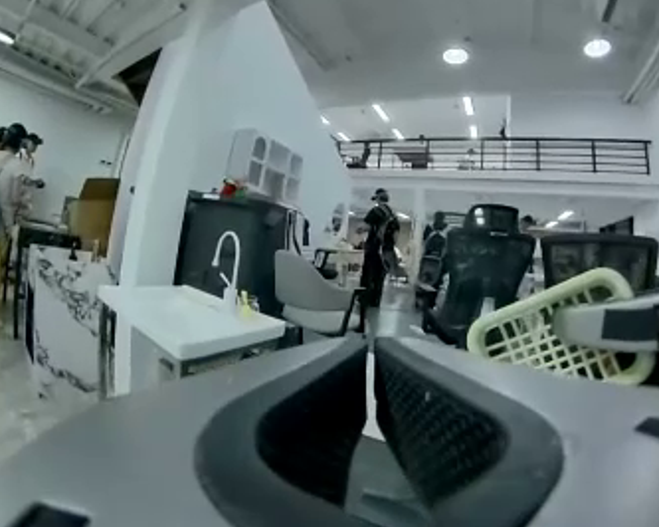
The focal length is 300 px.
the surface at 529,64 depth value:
466 cm
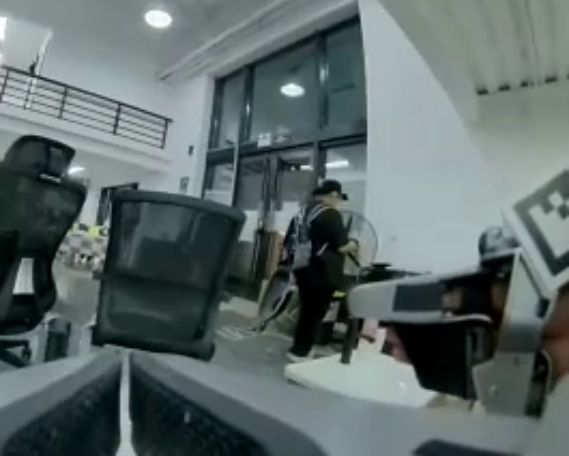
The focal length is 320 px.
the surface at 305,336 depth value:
299 cm
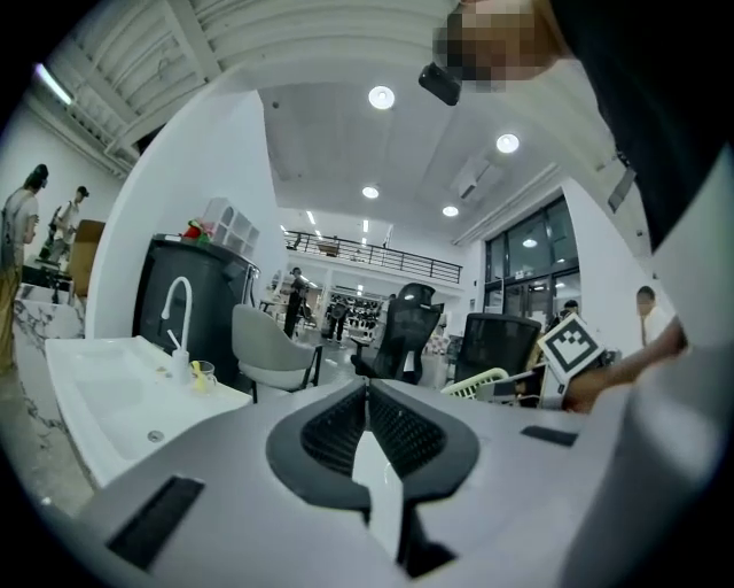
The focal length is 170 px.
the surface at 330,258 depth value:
605 cm
